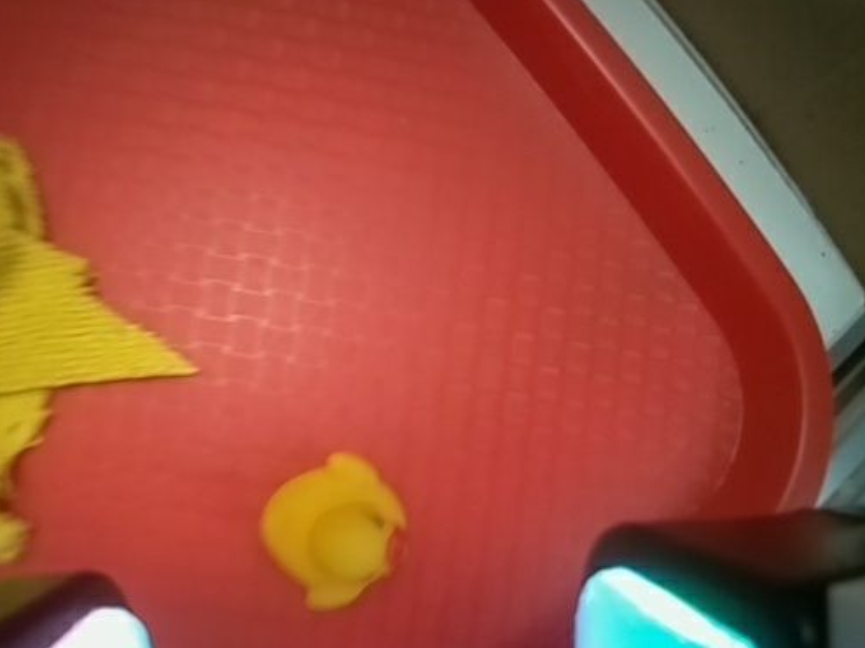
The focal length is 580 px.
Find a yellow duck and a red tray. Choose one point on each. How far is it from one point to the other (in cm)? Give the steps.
Yellow duck: pixel (334, 523), depth: about 12.5 cm
Red tray: pixel (435, 247), depth: about 15.9 cm
Difference across the image: about 7.2 cm
Depth difference = 15.9 - 12.5 = 3.4 cm
Straight-line distance = sqrt(difference across the image^2 + depth difference^2) = sqrt(7.2^2 + 3.4^2) = 8.0 cm
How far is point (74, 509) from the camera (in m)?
0.143
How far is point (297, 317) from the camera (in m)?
0.153
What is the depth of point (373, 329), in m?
0.155
